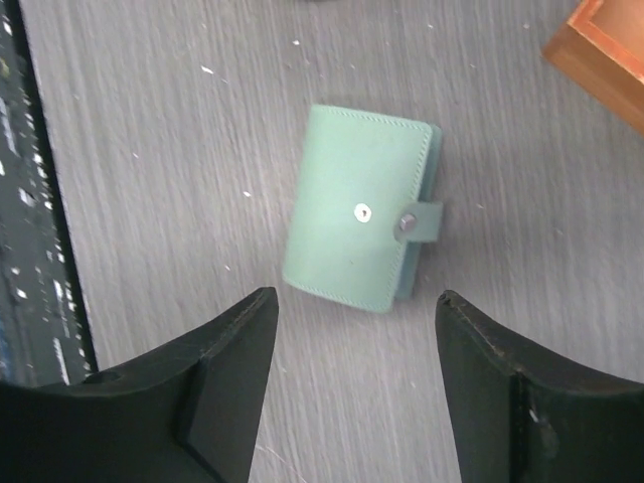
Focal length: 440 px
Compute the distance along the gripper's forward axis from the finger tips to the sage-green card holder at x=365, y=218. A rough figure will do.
3 in
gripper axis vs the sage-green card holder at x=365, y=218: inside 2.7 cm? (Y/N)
N
